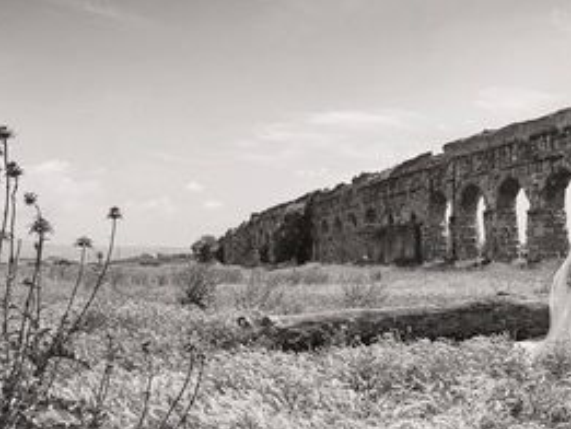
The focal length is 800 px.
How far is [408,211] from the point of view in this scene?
3430 cm

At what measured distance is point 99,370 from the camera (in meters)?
6.69

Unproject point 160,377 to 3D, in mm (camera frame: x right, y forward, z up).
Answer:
(-938, 6038, -1240)

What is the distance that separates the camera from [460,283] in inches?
737

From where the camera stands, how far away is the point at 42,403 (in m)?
3.08

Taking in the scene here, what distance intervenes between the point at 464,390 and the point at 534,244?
68.1ft

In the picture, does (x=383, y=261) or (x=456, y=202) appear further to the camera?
(x=383, y=261)

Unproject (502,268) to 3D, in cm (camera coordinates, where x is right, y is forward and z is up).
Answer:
(667, 2425, -166)

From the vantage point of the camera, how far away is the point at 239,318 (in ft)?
30.2

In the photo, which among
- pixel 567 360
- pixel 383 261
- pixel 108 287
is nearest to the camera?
pixel 567 360

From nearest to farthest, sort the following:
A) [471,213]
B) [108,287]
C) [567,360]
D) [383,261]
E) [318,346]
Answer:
1. [567,360]
2. [318,346]
3. [108,287]
4. [471,213]
5. [383,261]

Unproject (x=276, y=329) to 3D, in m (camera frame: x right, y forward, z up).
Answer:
(-0.09, 8.95, -1.30)

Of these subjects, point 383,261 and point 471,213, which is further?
point 383,261

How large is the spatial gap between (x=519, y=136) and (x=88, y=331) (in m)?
20.0

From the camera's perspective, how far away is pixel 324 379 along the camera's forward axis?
20.1 feet

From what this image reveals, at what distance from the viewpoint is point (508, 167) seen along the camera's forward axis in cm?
2716

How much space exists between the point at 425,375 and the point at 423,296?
704cm

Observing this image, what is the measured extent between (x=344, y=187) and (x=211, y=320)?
31.0 m

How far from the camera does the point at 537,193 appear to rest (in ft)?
83.2

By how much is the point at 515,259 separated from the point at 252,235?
26.1 m

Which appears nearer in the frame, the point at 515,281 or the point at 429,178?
the point at 515,281

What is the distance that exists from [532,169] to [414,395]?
21.7 metres

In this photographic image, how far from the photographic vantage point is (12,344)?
3.31m
